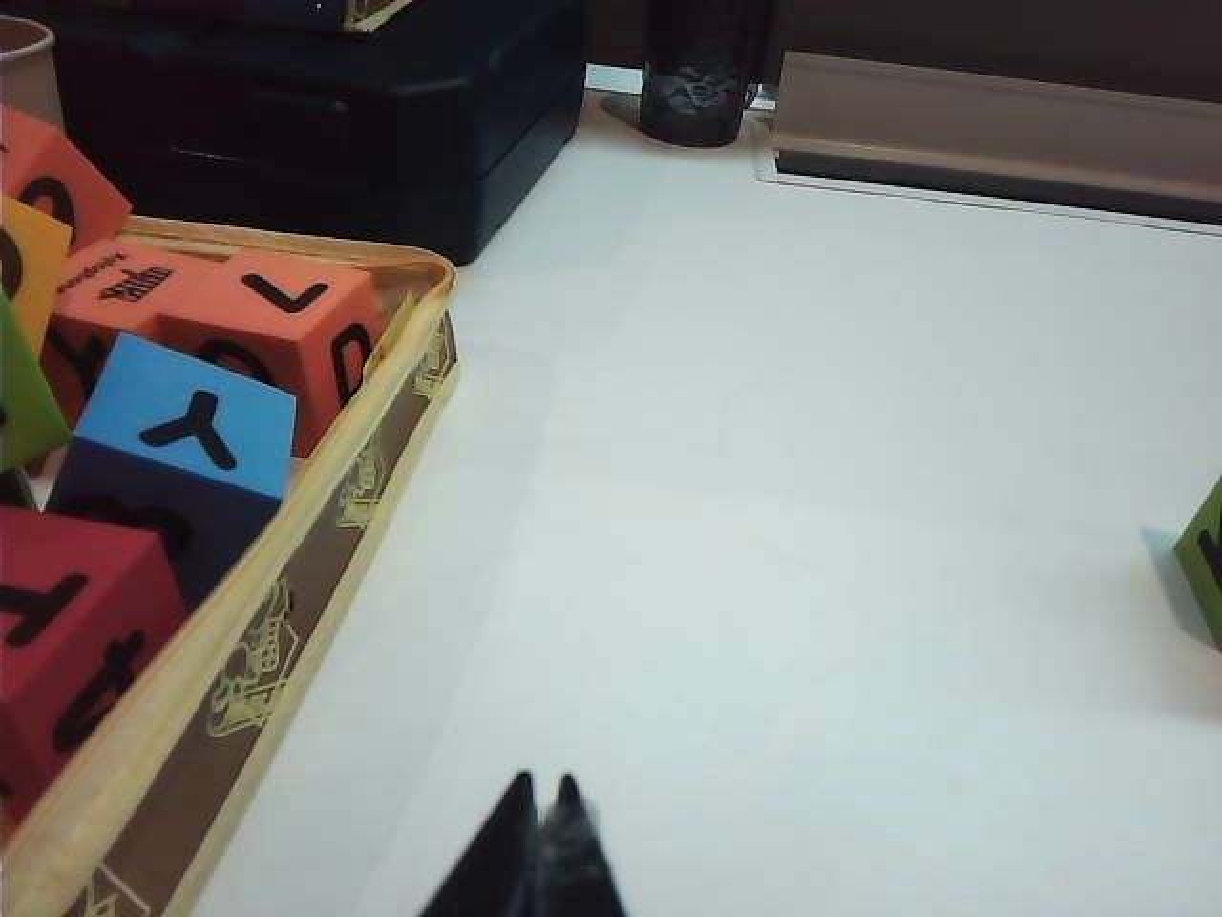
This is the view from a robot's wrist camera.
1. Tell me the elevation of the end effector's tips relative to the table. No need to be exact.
Approximately 5 inches.
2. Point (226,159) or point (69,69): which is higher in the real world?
Point (69,69).
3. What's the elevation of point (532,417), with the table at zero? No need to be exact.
Approximately 0 inches.
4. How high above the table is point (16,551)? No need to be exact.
Approximately 2 inches.
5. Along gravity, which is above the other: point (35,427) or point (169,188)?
Point (35,427).
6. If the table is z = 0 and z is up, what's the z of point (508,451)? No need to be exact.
Approximately 0 inches.
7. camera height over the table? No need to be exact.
Approximately 8 inches.
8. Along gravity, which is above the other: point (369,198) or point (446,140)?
Point (446,140).
